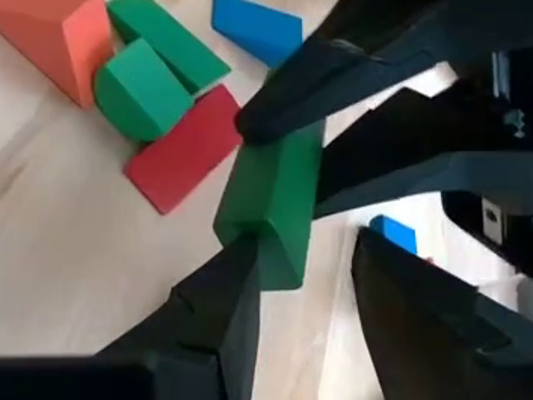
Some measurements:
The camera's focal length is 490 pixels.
How far left/right must the TCP travel to sit in line with the chunky green block at (142, 20)? Round it.
Answer:
Left by 0.07 m.
The chunky green block at (142, 20) is how far from the camera? Round it.
Answer:
Roughly 0.24 m.
Q: Based on the wrist camera image, which vertical direction must the end effector shift to point directly at the chunky green block at (142, 20)?
Answer:
Up.
